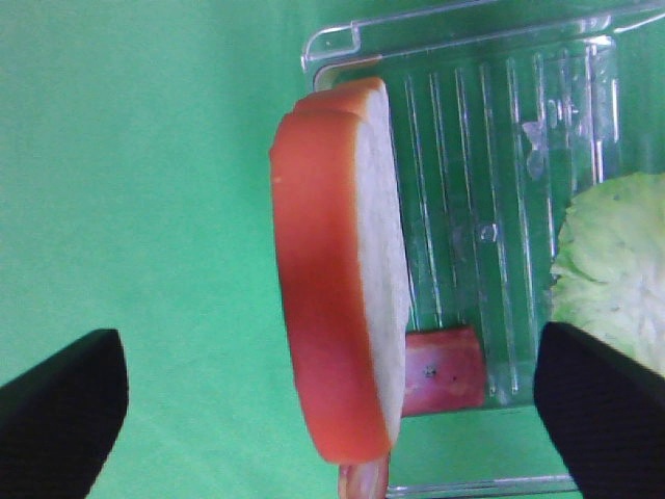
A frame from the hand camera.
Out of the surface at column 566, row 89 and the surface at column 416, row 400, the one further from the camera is the surface at column 416, row 400.
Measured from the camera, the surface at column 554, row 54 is 221 millimeters away.
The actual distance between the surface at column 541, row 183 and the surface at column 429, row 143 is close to 54 millimeters.
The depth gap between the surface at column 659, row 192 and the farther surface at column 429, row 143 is 39 millimeters.
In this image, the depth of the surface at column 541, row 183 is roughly 234 millimeters.
